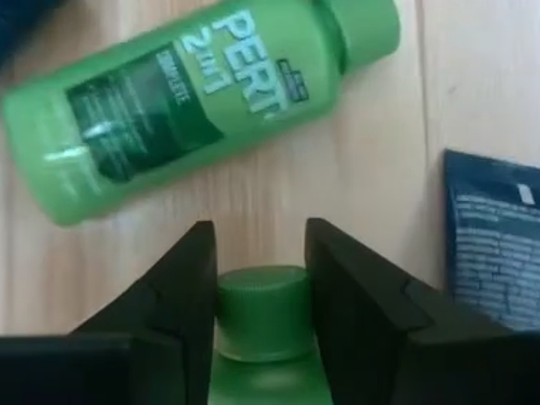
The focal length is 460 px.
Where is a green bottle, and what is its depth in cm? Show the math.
Pixel: (194, 91)
Endpoints: (19, 167), (395, 8)
Apparent size = √((395 − 19)² + (167 − 8)²) = 408 px
True size ≈ 9.8 cm
Distance from the camera = focal length × true size / apparent size = 460 × 9.8 / 408 = 11.0 cm
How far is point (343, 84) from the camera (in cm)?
13.2
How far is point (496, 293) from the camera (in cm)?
11.1
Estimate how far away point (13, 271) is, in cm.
13.1
